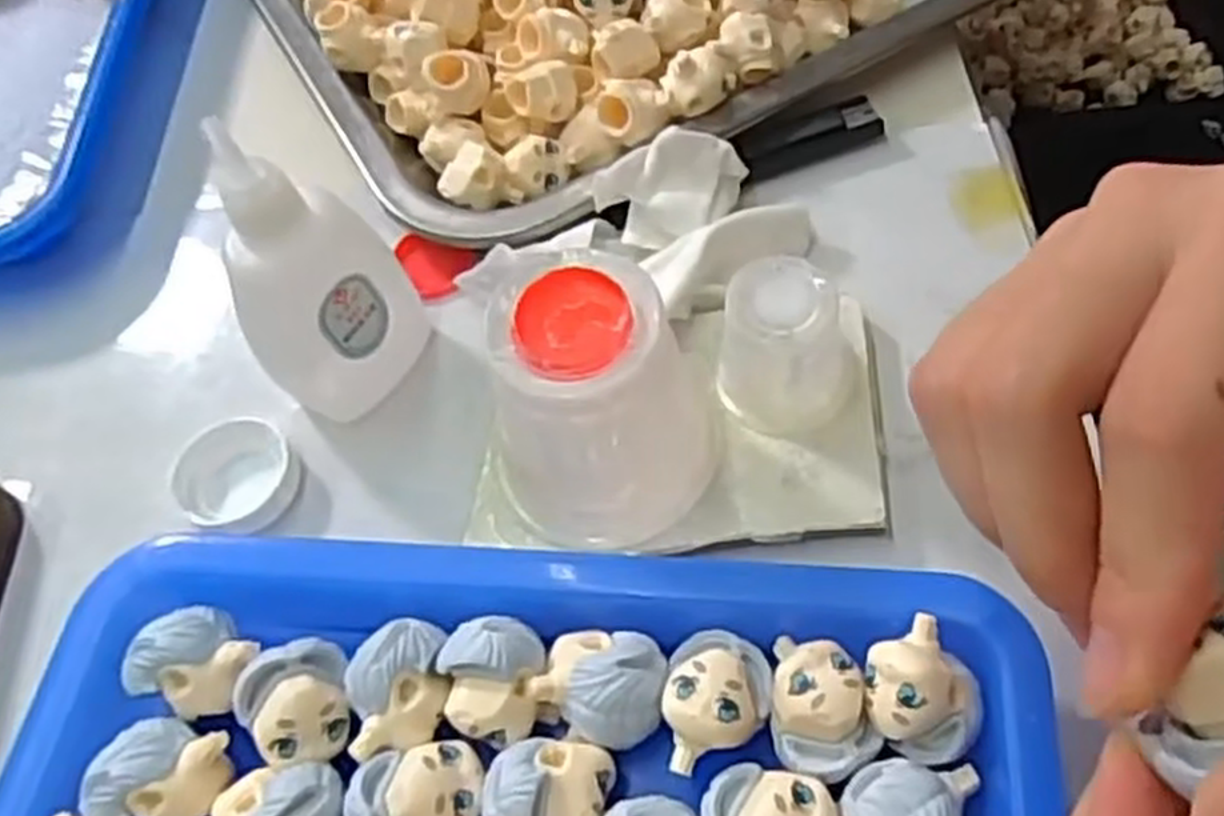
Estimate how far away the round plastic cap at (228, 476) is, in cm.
27.6
